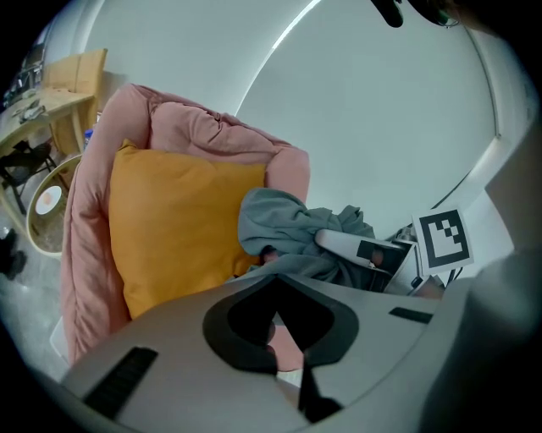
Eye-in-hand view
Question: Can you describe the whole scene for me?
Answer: A wide-angle view looks past a dark-tipped gripper at a pink padded seat with a mustard cushion and a bunched grey-green fabric item beside it. A pale wall is behind, and a black-and-white square marker is on the right. At the left there is a light wooden table and a round item with a light rim on the floor.

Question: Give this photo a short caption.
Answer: Yellow cushion on a pink padded seat

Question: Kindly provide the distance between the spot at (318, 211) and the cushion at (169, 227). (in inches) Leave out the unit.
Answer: 10.3

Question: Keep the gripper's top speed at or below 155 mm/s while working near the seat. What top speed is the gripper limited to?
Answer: 155 mm/s

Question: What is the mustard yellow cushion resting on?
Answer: It is resting on the pink padded seat.

